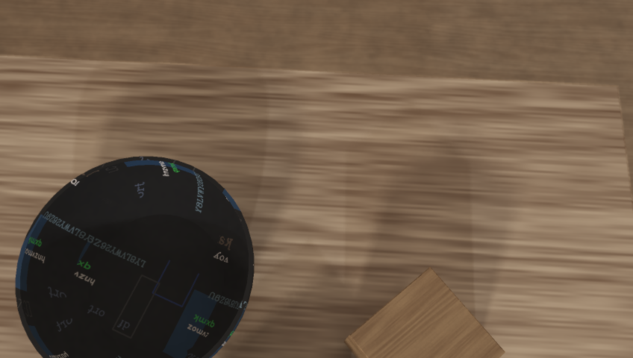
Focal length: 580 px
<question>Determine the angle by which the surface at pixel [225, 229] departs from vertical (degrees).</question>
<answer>36</answer>
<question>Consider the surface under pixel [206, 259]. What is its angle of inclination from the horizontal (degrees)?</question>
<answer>0</answer>
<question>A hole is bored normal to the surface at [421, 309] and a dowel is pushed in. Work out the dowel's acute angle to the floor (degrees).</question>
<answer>90</answer>
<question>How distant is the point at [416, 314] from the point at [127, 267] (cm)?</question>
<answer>13.1</answer>
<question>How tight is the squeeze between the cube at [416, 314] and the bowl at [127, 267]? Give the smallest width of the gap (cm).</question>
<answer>4.2</answer>
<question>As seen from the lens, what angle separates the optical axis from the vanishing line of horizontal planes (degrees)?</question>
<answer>71</answer>
